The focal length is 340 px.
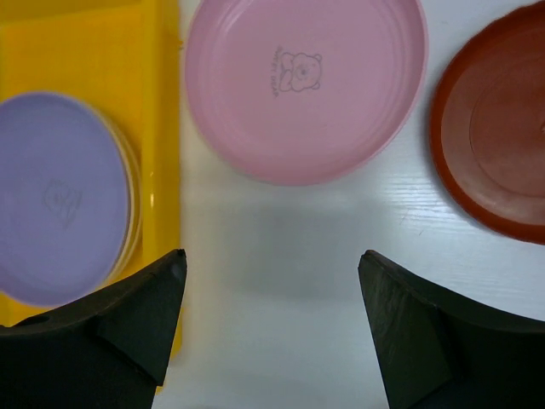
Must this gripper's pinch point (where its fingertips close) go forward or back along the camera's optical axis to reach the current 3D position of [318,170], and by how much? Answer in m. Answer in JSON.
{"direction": "forward", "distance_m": 0.134}

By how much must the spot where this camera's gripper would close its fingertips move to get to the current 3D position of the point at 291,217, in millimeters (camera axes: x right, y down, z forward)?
(14, -14, 147)

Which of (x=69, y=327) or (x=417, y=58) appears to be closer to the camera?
(x=69, y=327)

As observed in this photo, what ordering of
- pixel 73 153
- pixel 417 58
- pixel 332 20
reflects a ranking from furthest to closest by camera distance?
pixel 73 153, pixel 332 20, pixel 417 58

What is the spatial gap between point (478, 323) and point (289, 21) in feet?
0.951

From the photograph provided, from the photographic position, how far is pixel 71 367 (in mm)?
65

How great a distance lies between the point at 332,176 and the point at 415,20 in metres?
0.133

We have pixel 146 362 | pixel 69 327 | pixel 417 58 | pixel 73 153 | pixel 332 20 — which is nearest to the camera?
pixel 69 327

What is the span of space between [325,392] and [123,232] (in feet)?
0.748

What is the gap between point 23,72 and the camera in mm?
356

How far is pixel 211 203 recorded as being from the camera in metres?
0.314

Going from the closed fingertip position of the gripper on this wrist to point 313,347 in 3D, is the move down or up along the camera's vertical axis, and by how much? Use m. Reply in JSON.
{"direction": "down", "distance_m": 0.101}

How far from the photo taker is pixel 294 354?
0.301 meters

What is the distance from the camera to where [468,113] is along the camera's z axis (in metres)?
0.260

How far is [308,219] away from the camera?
0.293m

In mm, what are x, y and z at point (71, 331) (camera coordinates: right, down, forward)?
(-41, 24, 65)

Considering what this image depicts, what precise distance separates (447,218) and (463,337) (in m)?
0.222

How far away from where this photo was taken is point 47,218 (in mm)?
328

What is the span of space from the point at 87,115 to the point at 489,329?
13.02 inches

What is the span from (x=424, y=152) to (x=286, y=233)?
133mm

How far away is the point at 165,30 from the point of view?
27.7 cm

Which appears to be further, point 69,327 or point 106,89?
point 106,89

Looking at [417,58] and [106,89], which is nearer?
[417,58]

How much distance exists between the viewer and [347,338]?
0.289m

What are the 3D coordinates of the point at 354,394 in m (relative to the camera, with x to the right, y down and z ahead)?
(0.066, 0.161, 0.289)

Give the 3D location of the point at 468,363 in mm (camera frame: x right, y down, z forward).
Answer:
(38, 31, 66)

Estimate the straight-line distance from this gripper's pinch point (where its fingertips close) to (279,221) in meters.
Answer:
0.150
